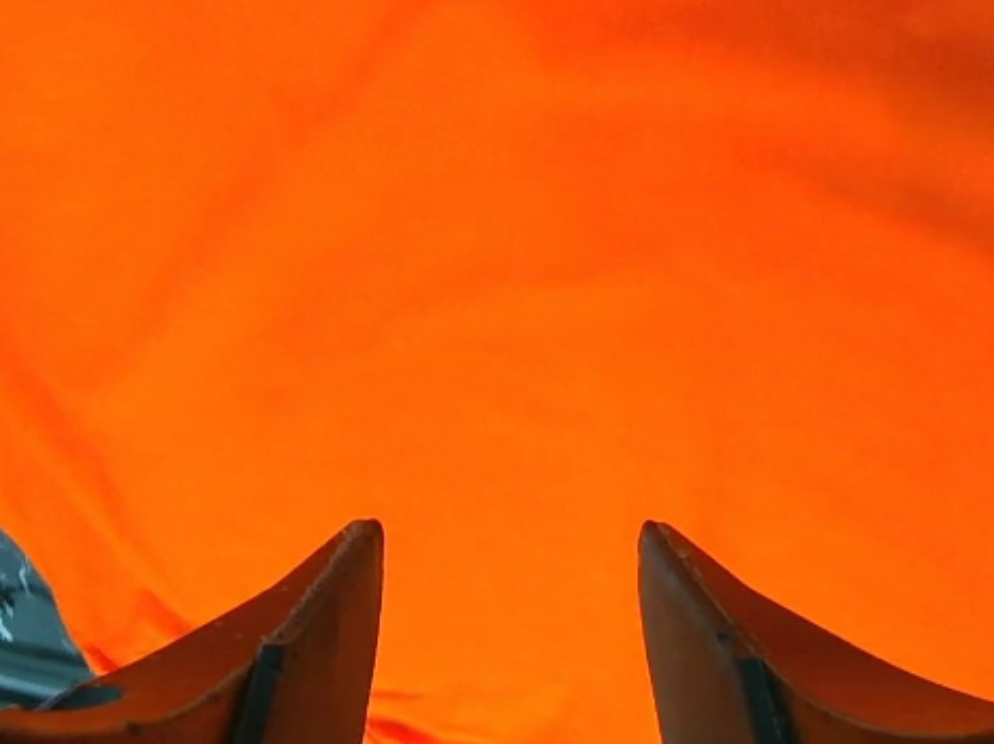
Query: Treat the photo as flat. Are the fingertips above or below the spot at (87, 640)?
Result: above
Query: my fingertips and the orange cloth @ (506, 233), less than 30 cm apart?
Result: yes
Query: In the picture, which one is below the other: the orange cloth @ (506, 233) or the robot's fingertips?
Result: the robot's fingertips
